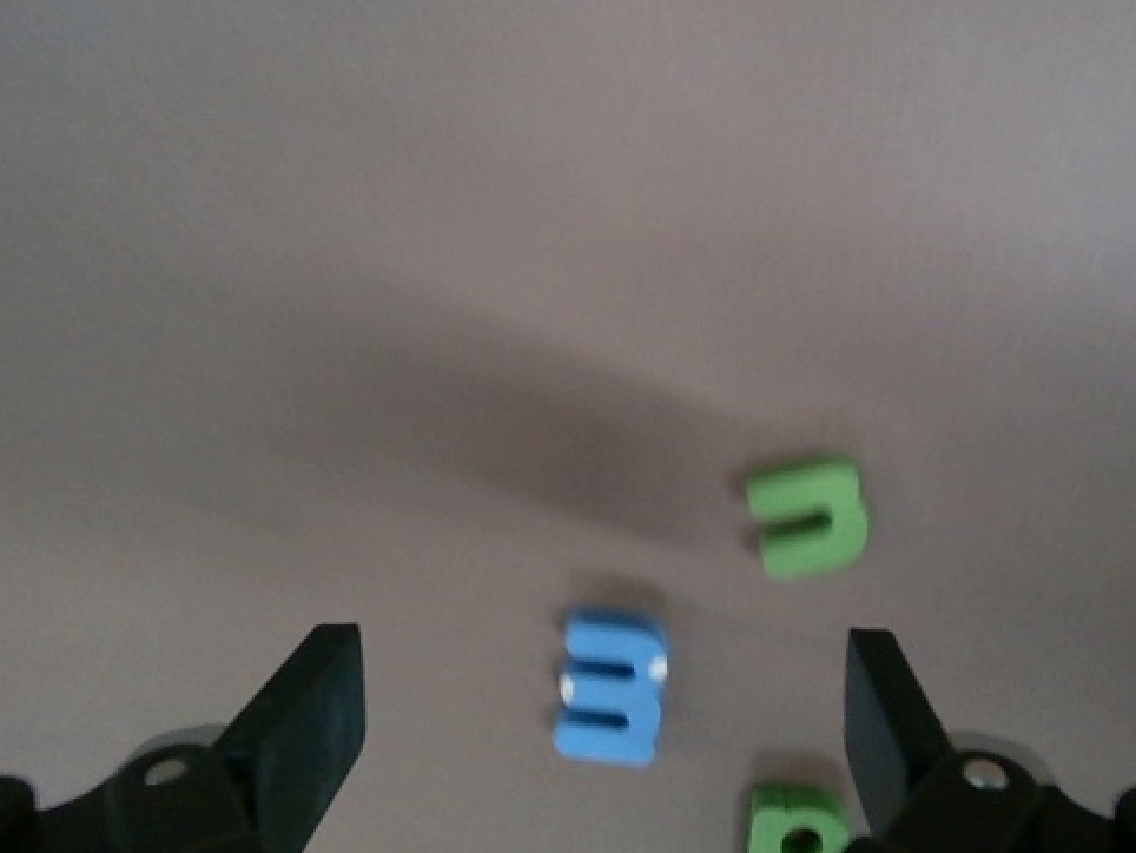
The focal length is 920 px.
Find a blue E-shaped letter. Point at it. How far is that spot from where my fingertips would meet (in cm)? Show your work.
Where the fingertips would meet: at (603, 687), depth ≈ 16.4 cm
Blue E-shaped letter: at (611, 684), depth ≈ 21.1 cm
Forward = object depth - fingertip depth = 21.1 - 16.4 = 4.7 cm
Right of the fingertips ≈ -0.1 cm
Down from the fingertips ≈ 1.7 cm
Straight-line distance = √(forward² + right² + down²) = √(4.7² + (-0.1)² + 1.7²) = 5.0 cm
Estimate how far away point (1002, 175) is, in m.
0.184
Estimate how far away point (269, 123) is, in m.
0.184
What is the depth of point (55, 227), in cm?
19.1
